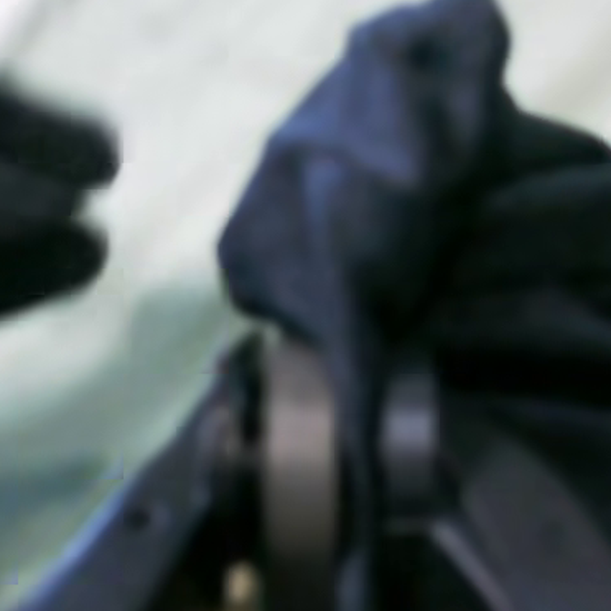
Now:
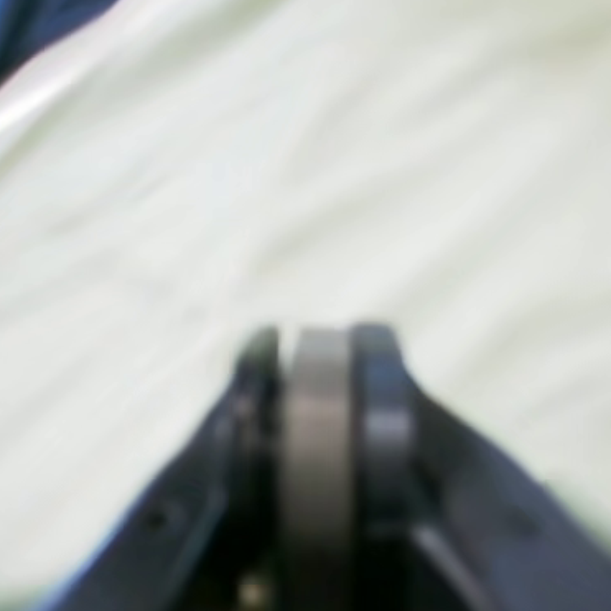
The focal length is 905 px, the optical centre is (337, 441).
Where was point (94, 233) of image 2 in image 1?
[195, 31]
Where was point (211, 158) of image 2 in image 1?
out of view
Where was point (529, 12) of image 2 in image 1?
out of view
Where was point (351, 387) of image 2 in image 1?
on the gripper
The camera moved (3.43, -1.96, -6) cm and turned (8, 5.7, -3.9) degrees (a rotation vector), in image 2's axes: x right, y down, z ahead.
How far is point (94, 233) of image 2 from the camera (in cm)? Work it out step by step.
Same point in image 1: (195, 31)
Lens distortion: small
Corrected for the turn = (195, 31) rotated by (-8, -5.7, 3.9) degrees = (134, 158)
Parallax in y = 158 - 233 = -75 px
Pixels from centre = 158 - 441 = -283 px
Depth = (focal length * move down - pixels from centre * move ahead) / parallax = (905 * (-1.96) - (-283) * (-6)) / (-75) = (-1773.8 - 1698) / (-75) = -3471.8 / (-75) = 46.3 cm
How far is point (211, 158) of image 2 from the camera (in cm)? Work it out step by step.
Same point in image 1: out of view, so can't triangulate
Estimated depth: about 45.4 cm
